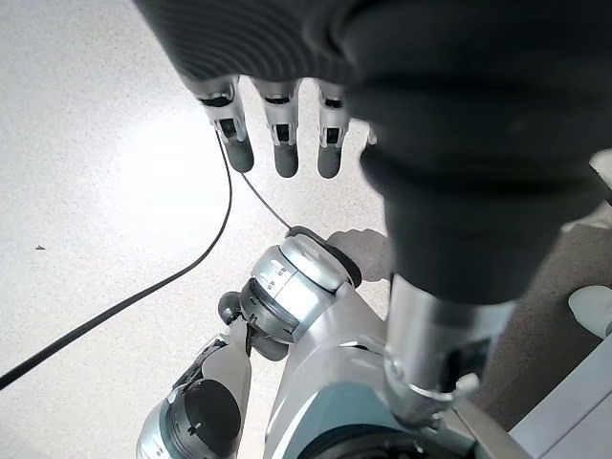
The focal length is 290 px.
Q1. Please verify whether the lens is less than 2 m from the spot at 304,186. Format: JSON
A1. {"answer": true}

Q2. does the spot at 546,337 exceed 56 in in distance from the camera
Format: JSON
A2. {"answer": false}

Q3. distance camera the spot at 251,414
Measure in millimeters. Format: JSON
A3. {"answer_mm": 751}

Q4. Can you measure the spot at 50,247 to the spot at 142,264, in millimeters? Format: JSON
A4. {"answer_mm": 215}

